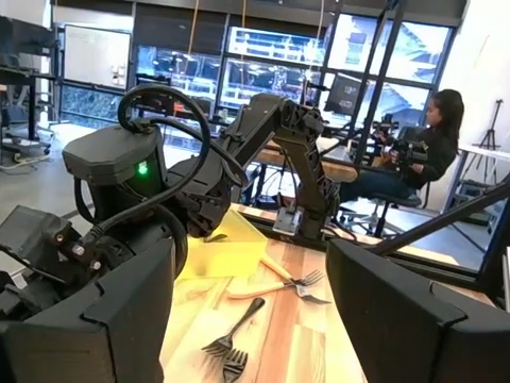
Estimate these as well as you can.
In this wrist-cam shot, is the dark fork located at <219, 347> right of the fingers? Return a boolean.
False

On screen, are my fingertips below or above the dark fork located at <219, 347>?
Above

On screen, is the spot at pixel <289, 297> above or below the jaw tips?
Below

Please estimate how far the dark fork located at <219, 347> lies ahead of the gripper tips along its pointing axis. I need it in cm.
23.2

